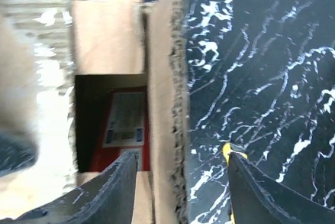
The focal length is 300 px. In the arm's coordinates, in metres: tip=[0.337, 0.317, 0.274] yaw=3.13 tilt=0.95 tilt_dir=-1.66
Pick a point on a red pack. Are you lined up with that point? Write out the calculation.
Red pack: pixel (118, 136)
Spot straight below the gripper: (166, 150)
Offset right in the picture ≈ -0.049 m
Offset up in the picture ≈ 0.015 m
Picture right, in the arm's axes = (cos(yaw), sin(yaw)) = (cos(3.13), sin(3.13)) = (-1.000, 0.012)
Picture up, in the arm's axes = (-sin(yaw), cos(yaw)) = (-0.012, -1.000)
Move = offset right × picture right + offset up × picture up = -0.049 × (-1.000, 0.012) + 0.015 × (-0.012, -1.000) = (0.049, -0.016) m
Target = tip + move = (0.337, 0.317) + (0.049, -0.016) = (0.386, 0.301) m
Distance to move = √(0.049² + (-0.016)²) = 0.052 m
Lined up (within 0.02 m)? 0.052 ≥ 0.02, so no
